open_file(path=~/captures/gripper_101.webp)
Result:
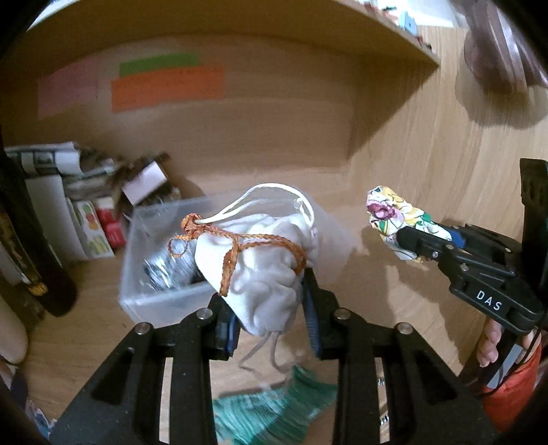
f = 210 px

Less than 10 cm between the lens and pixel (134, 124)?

No.

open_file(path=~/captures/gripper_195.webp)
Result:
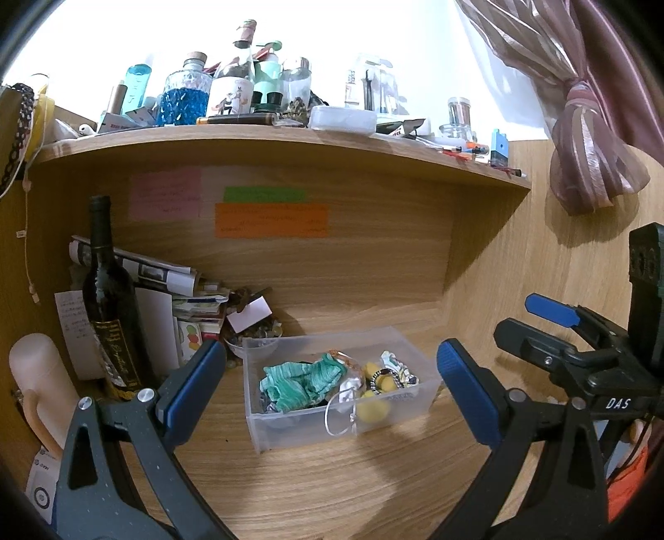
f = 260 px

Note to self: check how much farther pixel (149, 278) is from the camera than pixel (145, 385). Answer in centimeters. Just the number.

5.1

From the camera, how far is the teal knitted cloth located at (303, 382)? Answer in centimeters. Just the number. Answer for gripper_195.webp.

26.6

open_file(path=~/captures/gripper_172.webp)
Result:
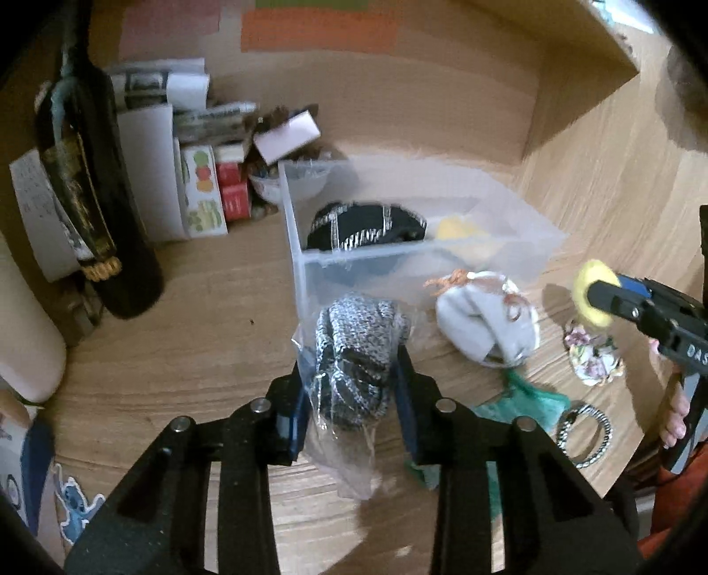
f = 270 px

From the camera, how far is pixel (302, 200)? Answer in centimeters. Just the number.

28.5

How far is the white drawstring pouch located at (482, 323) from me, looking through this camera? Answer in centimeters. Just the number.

16.3

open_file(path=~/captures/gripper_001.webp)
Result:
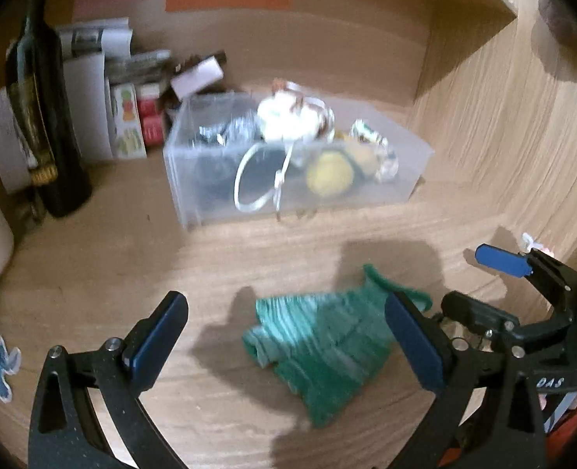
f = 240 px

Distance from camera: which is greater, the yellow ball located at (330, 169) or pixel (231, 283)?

yellow ball located at (330, 169)

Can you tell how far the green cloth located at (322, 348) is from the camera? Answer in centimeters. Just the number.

12.0

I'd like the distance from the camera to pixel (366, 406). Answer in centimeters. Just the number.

11.1

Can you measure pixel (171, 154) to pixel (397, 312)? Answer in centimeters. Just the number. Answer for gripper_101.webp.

44.0

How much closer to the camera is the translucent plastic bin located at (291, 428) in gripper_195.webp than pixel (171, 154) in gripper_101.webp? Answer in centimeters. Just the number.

10.0

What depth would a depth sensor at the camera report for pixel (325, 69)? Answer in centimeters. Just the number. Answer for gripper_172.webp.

27.4

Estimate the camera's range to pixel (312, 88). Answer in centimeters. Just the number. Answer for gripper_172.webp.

29.0

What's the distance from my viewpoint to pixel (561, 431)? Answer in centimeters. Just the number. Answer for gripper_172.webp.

13.6

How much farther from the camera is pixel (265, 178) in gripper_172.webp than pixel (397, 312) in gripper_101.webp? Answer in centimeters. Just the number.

5.3

